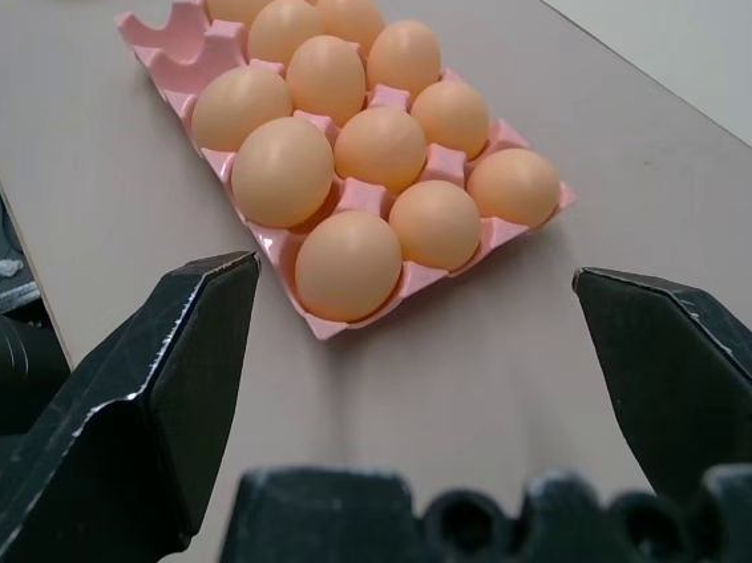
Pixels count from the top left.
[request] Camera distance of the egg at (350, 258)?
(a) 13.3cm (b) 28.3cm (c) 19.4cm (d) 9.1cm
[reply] (c)
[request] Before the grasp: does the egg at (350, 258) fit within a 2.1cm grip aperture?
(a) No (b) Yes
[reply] (a)
